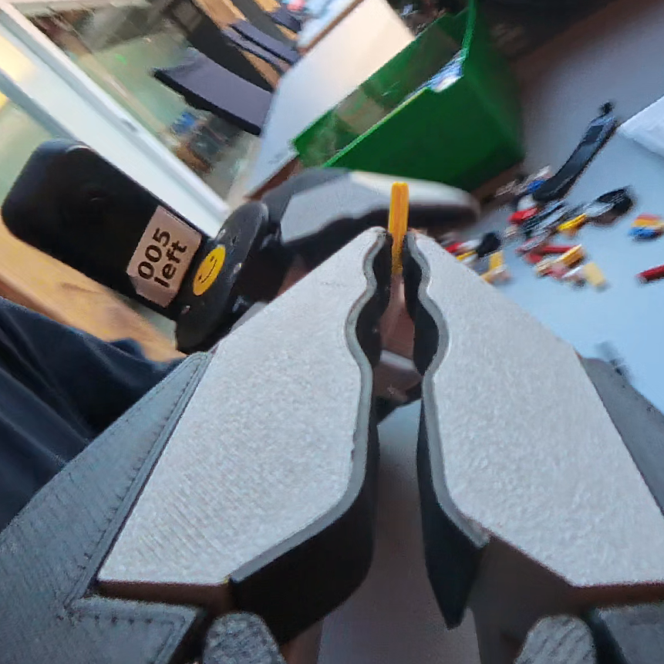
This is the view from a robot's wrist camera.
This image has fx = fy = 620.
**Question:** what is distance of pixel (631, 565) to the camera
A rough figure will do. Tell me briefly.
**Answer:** Pixel (631, 565) is at a depth of 0.06 metres.

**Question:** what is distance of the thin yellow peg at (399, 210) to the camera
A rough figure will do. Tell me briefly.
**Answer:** The thin yellow peg at (399, 210) is at a depth of 0.14 metres.

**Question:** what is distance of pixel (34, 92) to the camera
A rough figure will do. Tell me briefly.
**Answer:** Pixel (34, 92) is at a depth of 4.66 metres.

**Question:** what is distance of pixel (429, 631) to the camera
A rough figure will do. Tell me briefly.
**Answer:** Pixel (429, 631) is at a depth of 0.28 metres.

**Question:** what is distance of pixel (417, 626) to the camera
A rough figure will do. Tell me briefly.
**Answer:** Pixel (417, 626) is at a depth of 0.29 metres.

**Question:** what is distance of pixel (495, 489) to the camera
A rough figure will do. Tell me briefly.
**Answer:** Pixel (495, 489) is at a depth of 0.07 metres.

